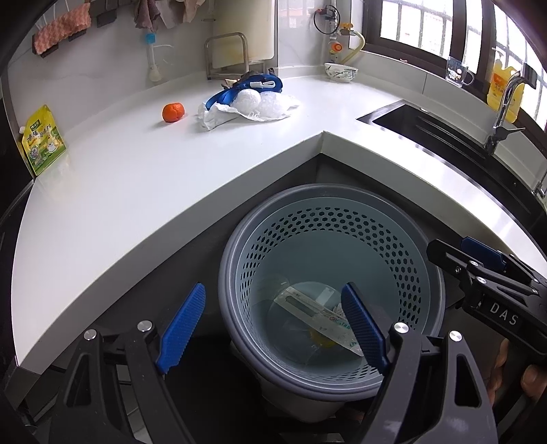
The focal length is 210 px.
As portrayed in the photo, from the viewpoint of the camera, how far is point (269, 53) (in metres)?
0.406

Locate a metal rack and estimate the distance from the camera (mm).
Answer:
(227, 56), 478 mm

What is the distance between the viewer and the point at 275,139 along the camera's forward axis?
23.7 cm

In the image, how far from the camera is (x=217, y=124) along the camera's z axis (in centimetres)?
26.6

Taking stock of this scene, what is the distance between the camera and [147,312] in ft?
0.603

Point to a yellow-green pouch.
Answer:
(42,143)

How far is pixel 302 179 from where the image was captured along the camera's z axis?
1.017ft

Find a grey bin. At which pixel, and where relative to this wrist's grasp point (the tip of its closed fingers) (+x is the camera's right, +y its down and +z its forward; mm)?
(328, 189), offset (75, -89, 147)

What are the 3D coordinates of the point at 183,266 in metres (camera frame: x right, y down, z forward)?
(-0.096, 0.040, 0.206)

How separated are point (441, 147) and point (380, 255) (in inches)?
18.87

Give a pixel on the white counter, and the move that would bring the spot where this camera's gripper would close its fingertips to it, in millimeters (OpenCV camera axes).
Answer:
(136, 177), offset (-155, -93, 66)

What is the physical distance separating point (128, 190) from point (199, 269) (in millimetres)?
123

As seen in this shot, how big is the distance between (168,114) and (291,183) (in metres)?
0.244

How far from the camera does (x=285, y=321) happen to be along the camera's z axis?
0.380 metres

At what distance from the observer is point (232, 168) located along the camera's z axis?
19.8 cm

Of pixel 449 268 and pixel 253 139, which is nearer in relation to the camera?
pixel 449 268

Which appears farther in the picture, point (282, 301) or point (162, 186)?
point (282, 301)

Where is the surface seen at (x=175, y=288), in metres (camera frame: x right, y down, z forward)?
(-0.110, 0.067, 0.211)

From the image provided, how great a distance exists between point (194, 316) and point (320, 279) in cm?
37.0

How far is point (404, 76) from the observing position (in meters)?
0.478

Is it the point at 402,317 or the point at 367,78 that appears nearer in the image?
the point at 402,317
